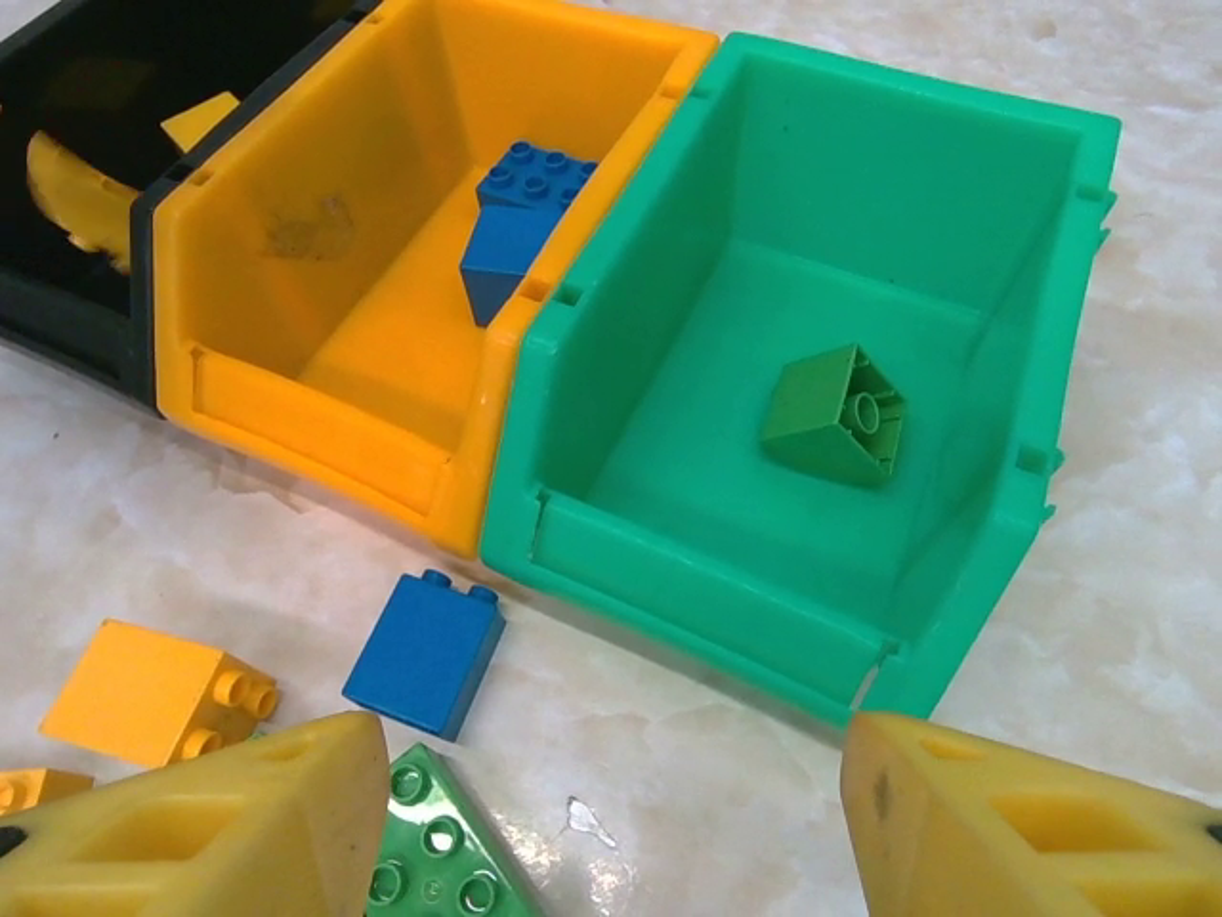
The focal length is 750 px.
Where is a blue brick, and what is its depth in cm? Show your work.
Location: (426, 658)
Edges: (397, 719), (453, 590)
Size in pixels = √((453 − 397)² + (719 − 590)²) = 141 px
Physical size ≈ 3.8 cm
Distance from the camera = focal length × physical size / size in pixels = 750 × 3.8 / 141 = 20.2 cm
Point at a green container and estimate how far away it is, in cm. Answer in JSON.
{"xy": [825, 201], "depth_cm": 26.4}
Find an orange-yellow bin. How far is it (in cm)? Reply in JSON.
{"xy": [319, 344], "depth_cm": 28.1}
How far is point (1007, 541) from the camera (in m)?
0.154
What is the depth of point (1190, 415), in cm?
25.1
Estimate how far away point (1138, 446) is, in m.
0.246
